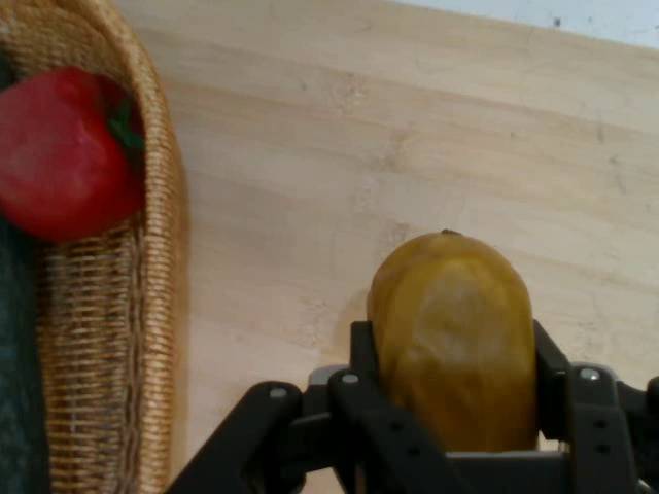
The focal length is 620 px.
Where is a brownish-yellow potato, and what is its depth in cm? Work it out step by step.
Position in the image: (449, 306)
Edge pixels: (377, 348), (533, 338)
Size in pixels = √((533 - 377)² + (348 - 338)²) = 156 px
Real size ≈ 3.8 cm
Distance from the camera = focal length × real size / size in pixels = 620 × 3.8 / 156 = 15.1 cm
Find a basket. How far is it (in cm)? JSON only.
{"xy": [104, 285], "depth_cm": 30.8}
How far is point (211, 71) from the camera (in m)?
0.337
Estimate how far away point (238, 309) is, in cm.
30.2
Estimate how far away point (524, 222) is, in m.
0.293
